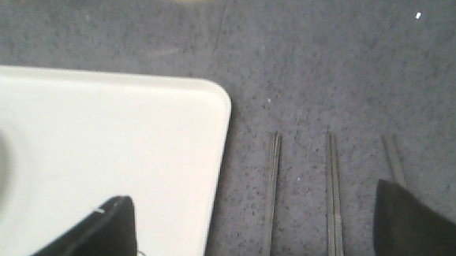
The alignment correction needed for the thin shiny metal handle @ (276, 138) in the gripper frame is 1.8 cm right and 6.5 cm down.
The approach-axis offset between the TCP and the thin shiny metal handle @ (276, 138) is 20.9 cm.
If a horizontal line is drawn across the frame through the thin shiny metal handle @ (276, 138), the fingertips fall below it.
